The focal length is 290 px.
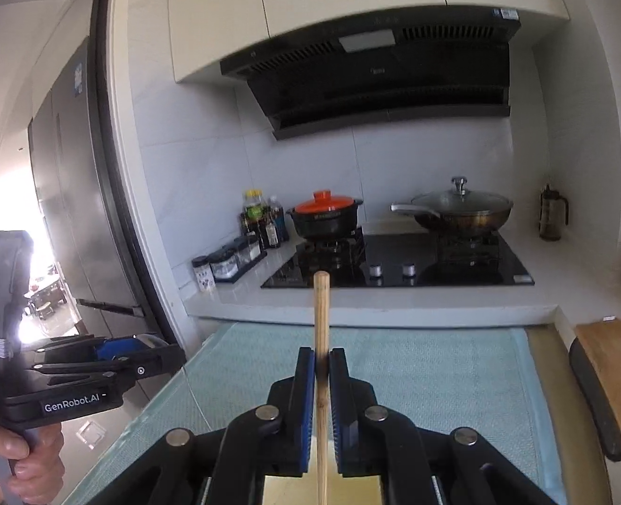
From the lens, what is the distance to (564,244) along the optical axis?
0.700 metres

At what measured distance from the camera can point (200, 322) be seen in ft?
2.862

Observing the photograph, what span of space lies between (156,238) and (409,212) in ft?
2.231

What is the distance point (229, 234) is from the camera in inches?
43.08

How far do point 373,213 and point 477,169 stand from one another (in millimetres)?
453

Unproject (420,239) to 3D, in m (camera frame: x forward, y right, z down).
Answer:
(0.963, 0.382, -0.050)

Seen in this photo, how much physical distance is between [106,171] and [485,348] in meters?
1.064

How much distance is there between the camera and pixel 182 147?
866 mm

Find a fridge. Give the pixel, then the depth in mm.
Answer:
(79, 216), 863 mm

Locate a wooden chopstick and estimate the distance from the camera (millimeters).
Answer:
(322, 325), 131 millimeters

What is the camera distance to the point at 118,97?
59.9cm

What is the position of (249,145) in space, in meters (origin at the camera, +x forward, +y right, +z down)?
(1.202, -0.270, -0.476)

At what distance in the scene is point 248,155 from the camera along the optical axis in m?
1.219

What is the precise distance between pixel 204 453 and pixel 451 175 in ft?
3.659

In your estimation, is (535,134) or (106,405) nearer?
(106,405)

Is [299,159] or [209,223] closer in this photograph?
[209,223]

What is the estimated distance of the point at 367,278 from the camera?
75.3 cm

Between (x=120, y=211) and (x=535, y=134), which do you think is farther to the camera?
(x=535, y=134)

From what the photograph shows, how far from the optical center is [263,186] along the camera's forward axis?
124.6 centimetres
